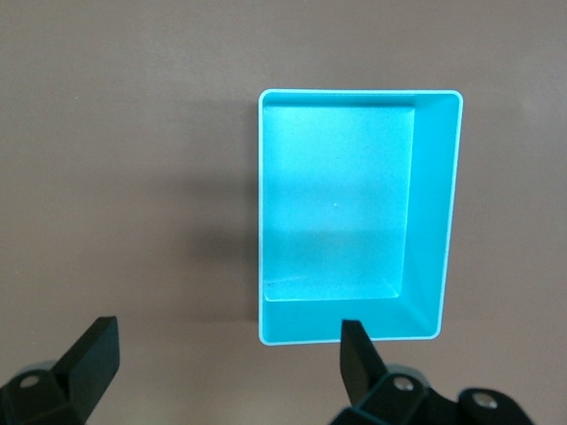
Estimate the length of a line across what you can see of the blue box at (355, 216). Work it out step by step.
Actual span ≈ 25.4 cm
Opposite edges: (259, 216), (450, 217)
Span in pixels = √((450 − 259)² + (217 − 216)²) = 191 px
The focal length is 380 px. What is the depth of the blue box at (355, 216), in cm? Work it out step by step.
Depth = focal length × actual span ÷ span in pixels = 380 × 25.4 ÷ 191 = 50.5 cm
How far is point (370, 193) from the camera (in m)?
0.56
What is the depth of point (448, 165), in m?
0.47
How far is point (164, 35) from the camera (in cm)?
50.5
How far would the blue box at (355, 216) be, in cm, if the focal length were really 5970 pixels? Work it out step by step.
Depth = focal length × actual span ÷ span in pixels = 5970 × 25.4 ÷ 191 = 793.9 cm
